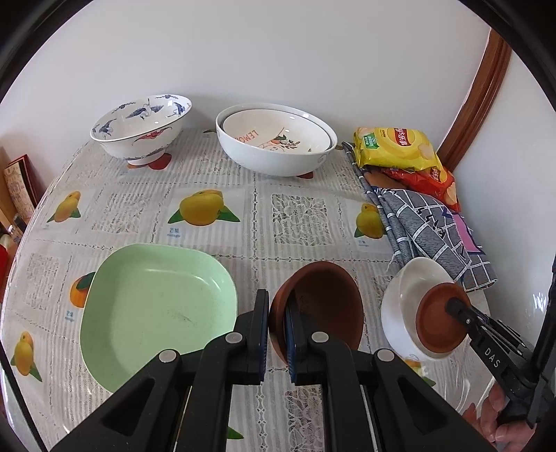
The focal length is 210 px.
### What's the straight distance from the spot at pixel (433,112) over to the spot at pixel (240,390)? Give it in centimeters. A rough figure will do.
Close to 69 cm.

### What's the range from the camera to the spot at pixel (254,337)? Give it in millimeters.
The spot at pixel (254,337) sits about 79 mm away.

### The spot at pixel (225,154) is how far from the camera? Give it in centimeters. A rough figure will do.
About 34 cm from the camera.

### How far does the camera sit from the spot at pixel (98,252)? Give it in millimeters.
Roughly 196 mm from the viewpoint.

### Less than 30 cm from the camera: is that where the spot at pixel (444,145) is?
nope

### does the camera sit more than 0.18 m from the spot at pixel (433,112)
yep

